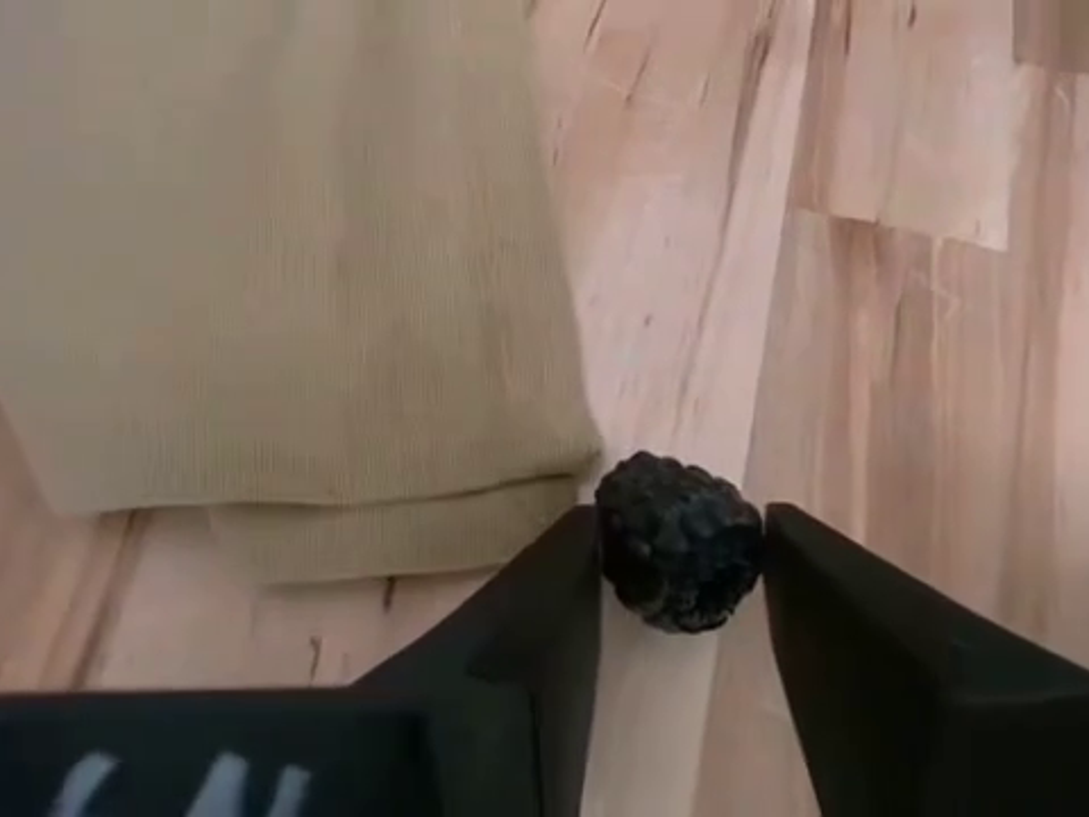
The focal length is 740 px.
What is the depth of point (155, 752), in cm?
3.6
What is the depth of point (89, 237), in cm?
13.0
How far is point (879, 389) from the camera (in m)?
0.130
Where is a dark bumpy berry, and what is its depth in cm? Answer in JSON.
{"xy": [681, 529], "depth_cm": 10.1}
